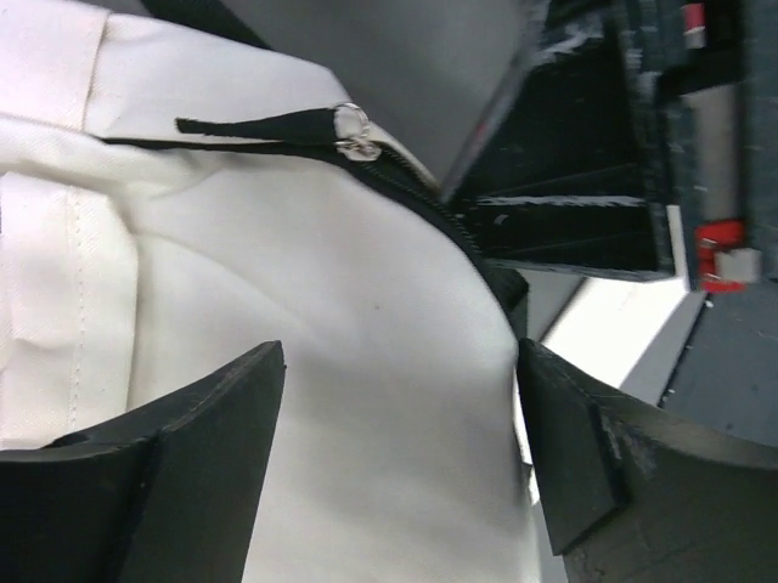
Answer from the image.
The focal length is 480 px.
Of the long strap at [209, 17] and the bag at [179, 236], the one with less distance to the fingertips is the bag.
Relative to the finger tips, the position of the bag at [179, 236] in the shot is higher.
